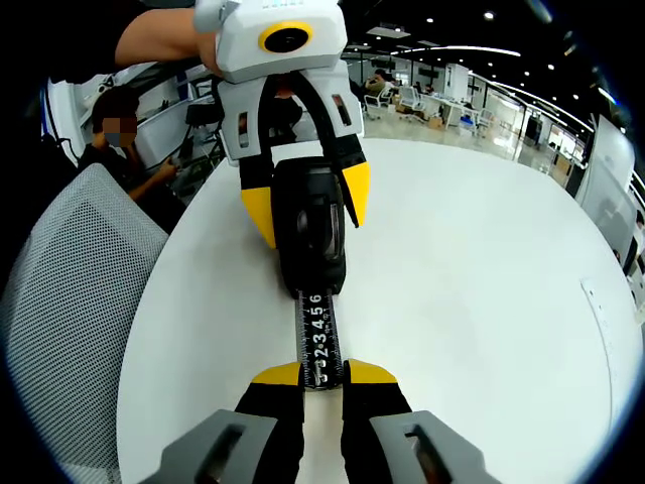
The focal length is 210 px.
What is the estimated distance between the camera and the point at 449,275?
0.166 m

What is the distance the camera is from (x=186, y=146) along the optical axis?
836 mm

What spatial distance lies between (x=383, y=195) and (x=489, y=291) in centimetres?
16.6

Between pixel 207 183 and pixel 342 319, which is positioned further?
pixel 207 183

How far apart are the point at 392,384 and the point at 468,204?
0.856 ft

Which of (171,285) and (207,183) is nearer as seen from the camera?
(171,285)

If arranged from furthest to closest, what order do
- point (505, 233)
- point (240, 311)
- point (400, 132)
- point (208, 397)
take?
1. point (400, 132)
2. point (505, 233)
3. point (240, 311)
4. point (208, 397)

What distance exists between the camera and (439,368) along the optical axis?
117 millimetres

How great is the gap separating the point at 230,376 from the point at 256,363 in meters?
0.023

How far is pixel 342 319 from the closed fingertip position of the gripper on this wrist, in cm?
3.0

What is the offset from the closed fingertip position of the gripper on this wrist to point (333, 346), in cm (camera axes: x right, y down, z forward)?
(0.1, -0.8, -0.5)

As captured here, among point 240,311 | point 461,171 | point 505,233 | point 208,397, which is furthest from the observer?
point 461,171

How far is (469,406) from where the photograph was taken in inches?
3.67

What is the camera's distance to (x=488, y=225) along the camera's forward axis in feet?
0.677

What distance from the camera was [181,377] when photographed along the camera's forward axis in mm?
118

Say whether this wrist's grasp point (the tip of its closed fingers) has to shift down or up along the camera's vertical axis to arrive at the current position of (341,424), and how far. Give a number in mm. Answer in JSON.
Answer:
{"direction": "down", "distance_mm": 40}

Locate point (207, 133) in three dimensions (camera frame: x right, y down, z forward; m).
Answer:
(-0.638, -0.663, 0.884)

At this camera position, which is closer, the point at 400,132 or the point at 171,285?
the point at 171,285

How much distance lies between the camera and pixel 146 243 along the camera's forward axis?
0.709ft

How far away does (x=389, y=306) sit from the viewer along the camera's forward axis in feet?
0.504

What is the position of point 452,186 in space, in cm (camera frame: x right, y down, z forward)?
(18.9, -10.5, 26.6)

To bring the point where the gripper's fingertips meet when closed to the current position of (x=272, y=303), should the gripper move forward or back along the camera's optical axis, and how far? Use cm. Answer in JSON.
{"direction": "forward", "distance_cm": 3.7}

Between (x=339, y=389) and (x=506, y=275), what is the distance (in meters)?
0.191

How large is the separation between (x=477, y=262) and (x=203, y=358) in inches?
10.13

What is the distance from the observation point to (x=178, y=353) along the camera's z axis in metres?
0.131

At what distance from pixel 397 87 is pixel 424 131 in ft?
5.148

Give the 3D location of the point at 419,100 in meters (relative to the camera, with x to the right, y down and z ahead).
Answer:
(1.918, -3.167, 3.161)
